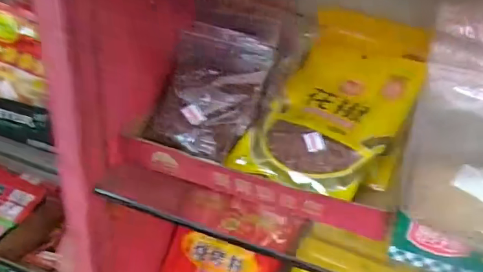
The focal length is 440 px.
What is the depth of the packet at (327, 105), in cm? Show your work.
Endpoints: (360, 12), (302, 189)
Physical span: about 20.5 cm
Span in the image = sqrt((360 - 302)^2 + (189 - 12)^2) = 186 px
Depth = focal length * physical span / span in the image = 440 * 20.5 / 186 = 48.5 cm
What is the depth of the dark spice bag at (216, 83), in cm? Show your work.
Endpoints: (232, 30), (186, 153)
Physical span: about 14.6 cm
Span in the image = sqrt((232 - 186)^2 + (153 - 30)^2) = 131 px
Depth = focal length * physical span / span in the image = 440 * 14.6 / 131 = 49.0 cm
